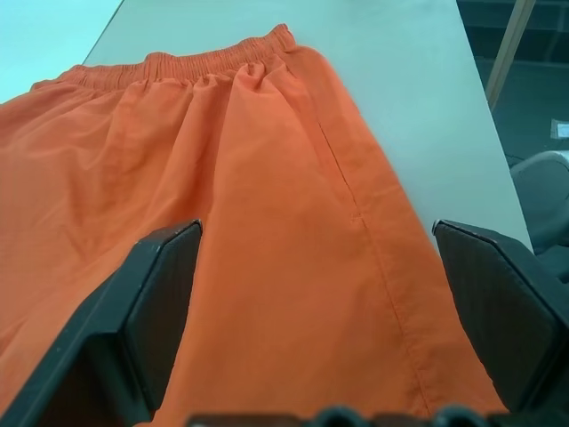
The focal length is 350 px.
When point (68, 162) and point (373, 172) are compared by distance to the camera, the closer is point (373, 172).
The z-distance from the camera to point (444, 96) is 25.6 cm.
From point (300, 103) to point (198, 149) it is 8.1 cm.
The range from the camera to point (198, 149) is 23.7 cm.
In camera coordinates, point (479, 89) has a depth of 25.6 cm.
